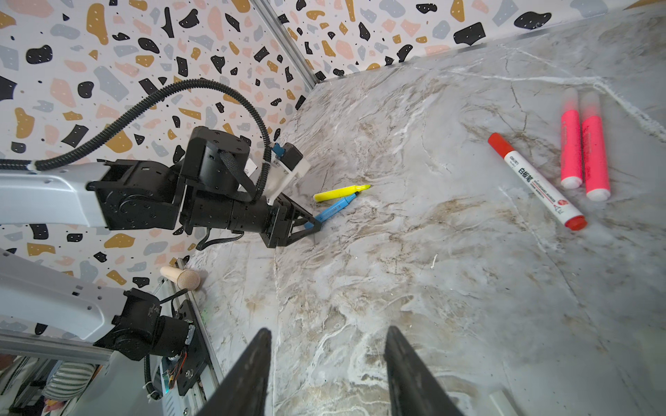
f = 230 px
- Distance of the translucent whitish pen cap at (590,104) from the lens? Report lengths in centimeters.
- 26.4 cm
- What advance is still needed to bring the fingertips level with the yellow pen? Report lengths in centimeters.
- 32.8 cm
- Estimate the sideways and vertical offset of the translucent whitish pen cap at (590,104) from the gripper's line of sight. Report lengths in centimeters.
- right: 29.5 cm, then up: 6.6 cm
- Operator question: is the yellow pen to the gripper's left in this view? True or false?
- false
